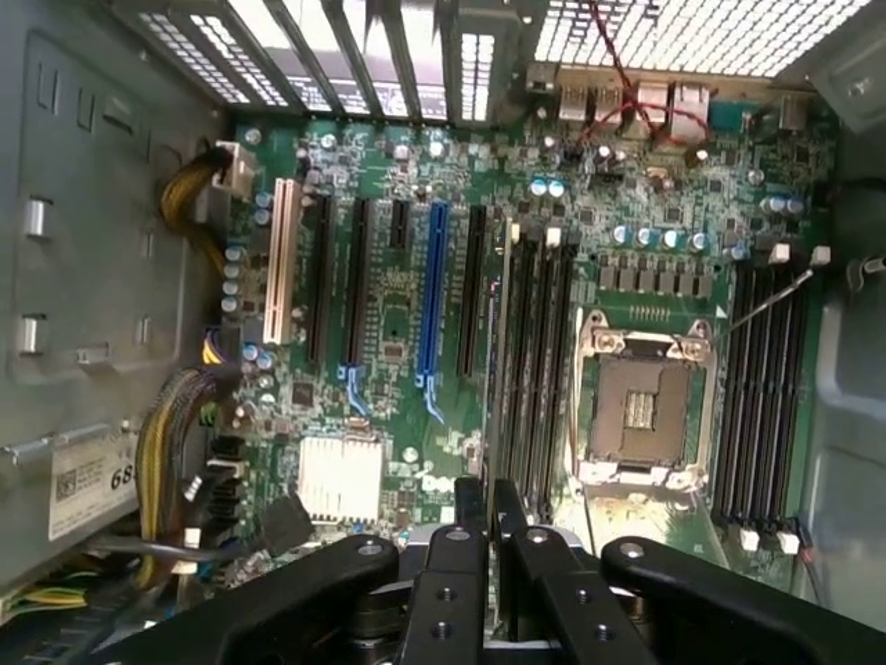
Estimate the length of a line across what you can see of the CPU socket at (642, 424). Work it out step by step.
Actual span ≈ 8.1 cm
Opposite edges: (639, 484), (649, 332)
Apparent span = √((649 − 639)² + (484 − 332)²) = 152 px
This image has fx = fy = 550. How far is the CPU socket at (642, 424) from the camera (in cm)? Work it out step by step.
Depth = focal length × actual span / apparent span = 550 × 8.1 / 152 = 29.3 cm
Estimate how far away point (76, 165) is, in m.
0.191
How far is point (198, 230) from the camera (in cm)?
26.9
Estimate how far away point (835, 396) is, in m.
0.274
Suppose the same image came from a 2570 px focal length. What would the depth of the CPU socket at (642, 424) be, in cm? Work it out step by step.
Depth = focal length × actual span / apparent span = 2570 × 8.1 / 152 = 137.0 cm
